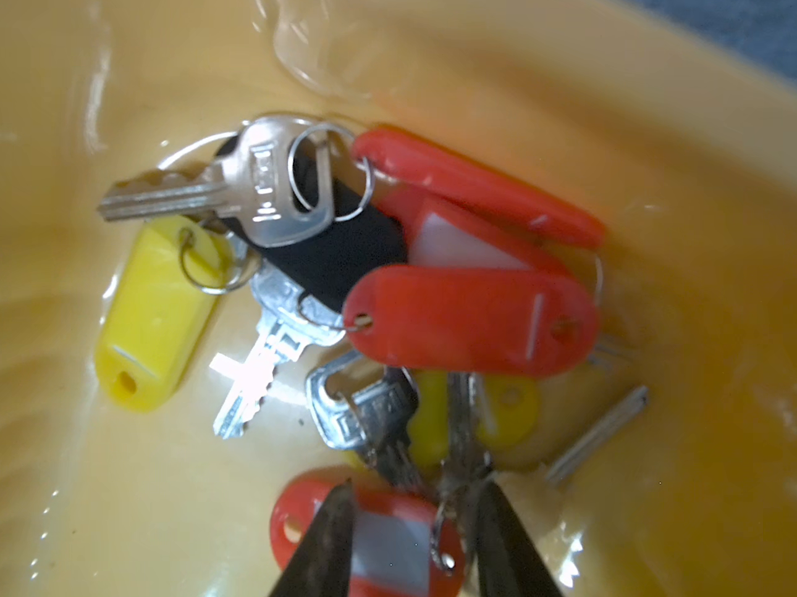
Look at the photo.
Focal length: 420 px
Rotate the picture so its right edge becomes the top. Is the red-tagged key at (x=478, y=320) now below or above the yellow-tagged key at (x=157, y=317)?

above

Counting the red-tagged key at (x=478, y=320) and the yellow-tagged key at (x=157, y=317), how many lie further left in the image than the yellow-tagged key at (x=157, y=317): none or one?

none

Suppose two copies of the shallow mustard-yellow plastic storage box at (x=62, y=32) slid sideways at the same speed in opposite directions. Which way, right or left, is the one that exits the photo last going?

right

